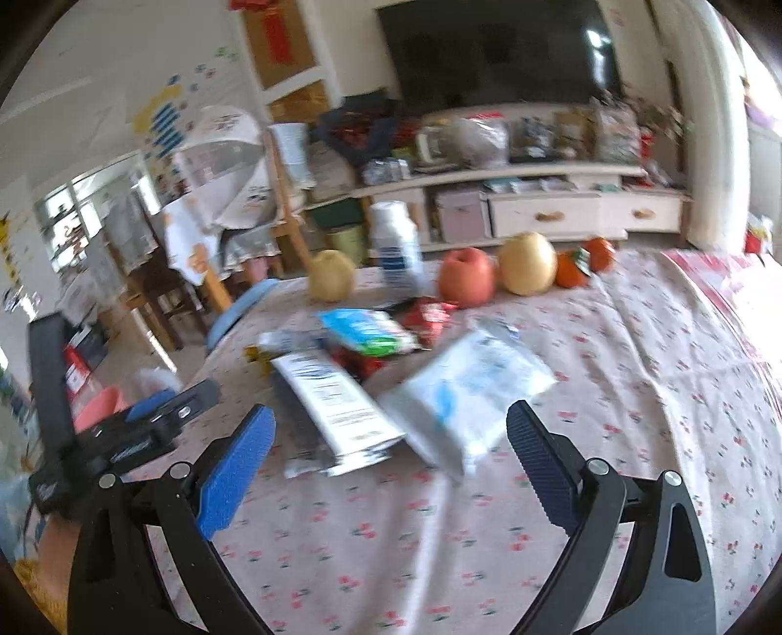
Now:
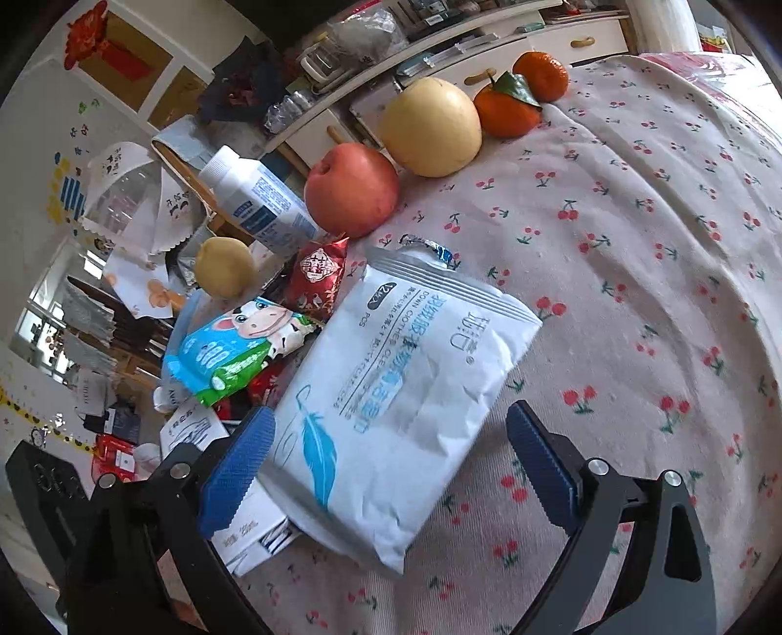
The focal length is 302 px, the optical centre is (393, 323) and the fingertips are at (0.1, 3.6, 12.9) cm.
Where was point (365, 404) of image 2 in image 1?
[473, 383]
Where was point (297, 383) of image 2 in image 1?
[438, 362]
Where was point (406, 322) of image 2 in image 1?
[498, 356]
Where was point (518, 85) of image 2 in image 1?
[582, 259]
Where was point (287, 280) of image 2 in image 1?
[401, 310]
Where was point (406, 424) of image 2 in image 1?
[491, 398]
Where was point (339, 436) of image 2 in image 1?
[459, 393]
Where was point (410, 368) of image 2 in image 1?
[499, 376]
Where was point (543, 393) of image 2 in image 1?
[548, 410]
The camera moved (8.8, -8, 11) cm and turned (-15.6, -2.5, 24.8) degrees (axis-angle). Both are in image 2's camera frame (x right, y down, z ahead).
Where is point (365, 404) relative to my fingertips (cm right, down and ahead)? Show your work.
Match in image 1: (473, 383)
Lens distortion: small
With the camera's turn undone = (473, 383) rotated by (15.6, 2.5, -24.8) degrees = (487, 260)
Parallax in y = 260 − 404 = -144 px
Pixels from centre = 260 − 323 = -63 px
Depth = (focal length × move down − pixels from centre × move ahead) ÷ parallax = (302 × (-8) − (-63) × 11) ÷ (-144) = (-2416 − (-693)) ÷ (-144) = -1723 ÷ (-144) = 12.0 cm
Right of the camera = (x − centre x) × depth ÷ focal length = (365 − 393) × 12.0 ÷ 302 = -1.1 cm
Down from the camera = (y − centre y) × depth ÷ focal length = (404 − 323) × 12.0 ÷ 302 = 3.2 cm
Offset = (right, down, depth) − fingertips = (-1.1, 3.2, 12.0) − (0.1, 3.6, 12.9) = (-1.2, -0.4, -0.9) cm
Would closing now pinch that exact spot? yes
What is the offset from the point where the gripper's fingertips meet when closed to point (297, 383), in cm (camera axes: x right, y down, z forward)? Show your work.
Match in image 1: (438, 362)
Lens distortion: small
With the camera's turn undone = (438, 362) rotated by (15.6, 2.5, -24.8) degrees = (446, 256)
Parallax in x = 446 − 297 = 149 px
Pixels from centre = 446 − 393 = 53 px
Depth = (focal length × move right − pixels from centre × move ahead) ÷ parallax = (302 × 8.8 − 53 × 11) ÷ 149 = (2657.6 − 583) ÷ 149 = 2074.6 ÷ 149 = 13.9 cm
Right of the camera ≈ -4.6 cm
Down from the camera ≈ 2.9 cm
Offset = (right, down, depth) − fingertips = (-4.6, 2.9, 13.9) − (0.1, 3.6, 12.9) = (-4.7, -0.7, 1.0) cm
Would closing now pinch that exact spot? maybe
